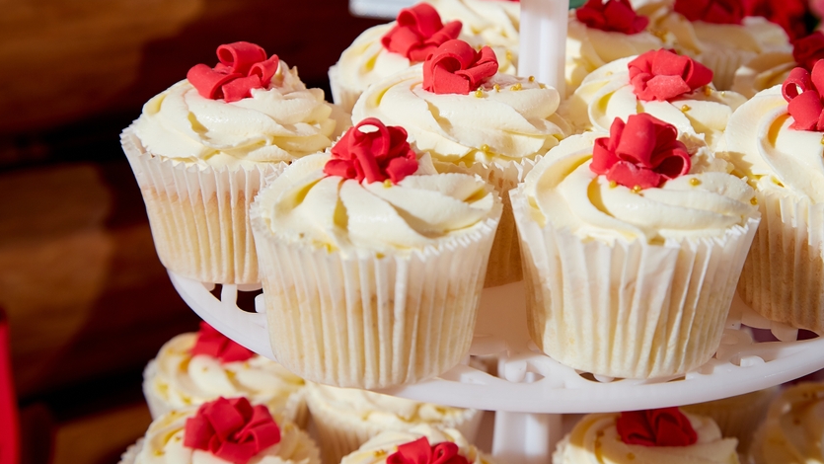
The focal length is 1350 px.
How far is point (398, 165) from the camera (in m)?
0.37
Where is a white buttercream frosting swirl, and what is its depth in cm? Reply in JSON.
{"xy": [373, 207], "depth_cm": 36.3}
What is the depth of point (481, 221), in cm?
37.8
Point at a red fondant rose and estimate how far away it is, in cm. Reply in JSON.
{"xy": [640, 153], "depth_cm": 37.2}
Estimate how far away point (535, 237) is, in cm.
37.8
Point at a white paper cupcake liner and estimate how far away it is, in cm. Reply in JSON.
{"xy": [628, 297], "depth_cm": 37.6}
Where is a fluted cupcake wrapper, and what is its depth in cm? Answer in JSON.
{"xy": [373, 307], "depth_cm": 37.0}
